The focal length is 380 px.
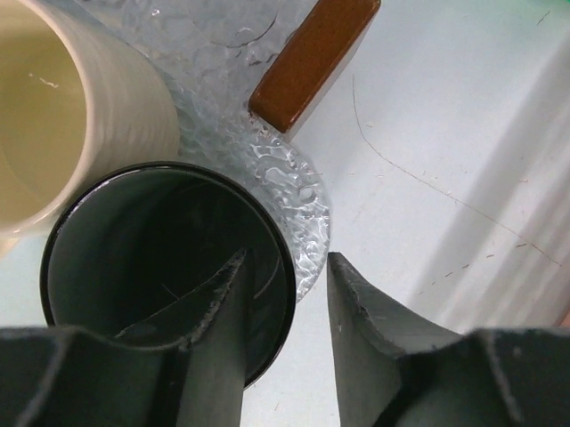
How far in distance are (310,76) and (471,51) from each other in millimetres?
126

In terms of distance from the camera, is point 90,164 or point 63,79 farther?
point 63,79

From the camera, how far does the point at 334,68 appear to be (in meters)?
0.138

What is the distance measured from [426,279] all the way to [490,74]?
0.122m

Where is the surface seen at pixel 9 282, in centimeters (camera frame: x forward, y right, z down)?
(23.0, -16.4, 4.1)

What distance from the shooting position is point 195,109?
0.703ft

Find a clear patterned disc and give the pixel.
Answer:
[288, 178]

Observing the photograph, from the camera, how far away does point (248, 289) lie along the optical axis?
5.28 inches

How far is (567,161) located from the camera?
0.215 meters

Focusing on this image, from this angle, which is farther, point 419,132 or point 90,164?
point 419,132

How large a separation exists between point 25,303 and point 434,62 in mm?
277

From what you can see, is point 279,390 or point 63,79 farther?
point 279,390

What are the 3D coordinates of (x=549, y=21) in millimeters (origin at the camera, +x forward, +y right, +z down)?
(206, 146, -106)

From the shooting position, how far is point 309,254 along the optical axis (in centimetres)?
22.3

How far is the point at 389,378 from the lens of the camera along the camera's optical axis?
2.19 inches

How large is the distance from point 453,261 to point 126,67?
7.81 inches

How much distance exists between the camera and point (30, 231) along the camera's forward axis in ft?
0.455

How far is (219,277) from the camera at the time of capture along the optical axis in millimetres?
114
